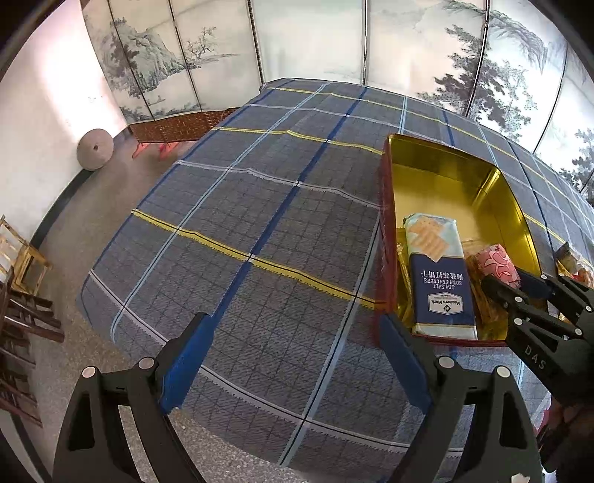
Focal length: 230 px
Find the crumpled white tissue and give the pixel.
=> I don't see a crumpled white tissue.
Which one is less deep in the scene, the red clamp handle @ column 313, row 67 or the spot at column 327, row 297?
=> I can't see the red clamp handle here.
